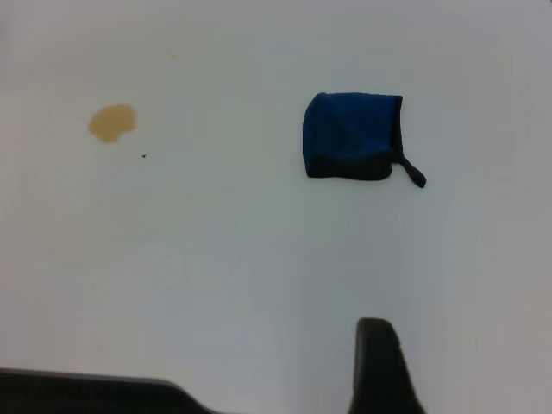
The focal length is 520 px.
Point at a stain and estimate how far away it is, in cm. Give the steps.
Location: (116, 120)
Edge pixels: (94, 135), (133, 109)
Apparent span = sqrt((133 - 94)**2 + (135 - 109)**2) = 47 px
Real span ~ 5.6 cm
Distance = focal length * real span / apparent span = 520 * 5.6 / 47 = 62.0 cm
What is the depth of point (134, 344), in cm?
48.6
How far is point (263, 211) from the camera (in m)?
0.56
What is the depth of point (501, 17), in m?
0.73
